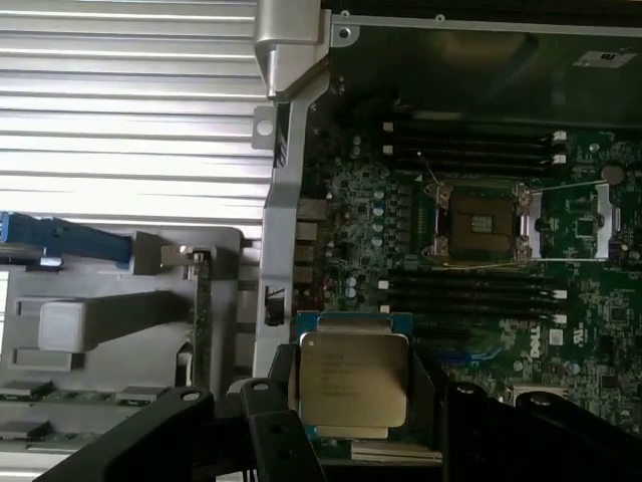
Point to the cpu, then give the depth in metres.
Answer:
(353, 379), 0.143 metres

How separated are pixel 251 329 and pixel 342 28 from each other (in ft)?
0.85

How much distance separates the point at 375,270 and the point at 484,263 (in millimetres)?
96

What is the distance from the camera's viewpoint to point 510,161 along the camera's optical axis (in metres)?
0.35

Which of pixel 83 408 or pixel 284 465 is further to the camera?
pixel 83 408

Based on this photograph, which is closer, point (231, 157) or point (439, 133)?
point (439, 133)

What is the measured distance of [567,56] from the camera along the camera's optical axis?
0.24 metres

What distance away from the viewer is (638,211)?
0.35 metres

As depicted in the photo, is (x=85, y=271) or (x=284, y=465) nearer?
(x=284, y=465)

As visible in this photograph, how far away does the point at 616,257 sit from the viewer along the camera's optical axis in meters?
0.34

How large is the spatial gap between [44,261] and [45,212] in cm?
5.2

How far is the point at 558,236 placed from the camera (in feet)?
1.14

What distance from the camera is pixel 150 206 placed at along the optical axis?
14.94 inches

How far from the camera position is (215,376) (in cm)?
36.0

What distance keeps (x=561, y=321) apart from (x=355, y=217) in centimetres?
19.3

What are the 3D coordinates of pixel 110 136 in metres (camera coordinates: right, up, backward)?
(-0.206, 0.108, -0.385)

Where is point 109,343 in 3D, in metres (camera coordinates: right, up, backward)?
(-0.194, -0.090, -0.361)

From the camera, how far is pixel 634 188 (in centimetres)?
34.9
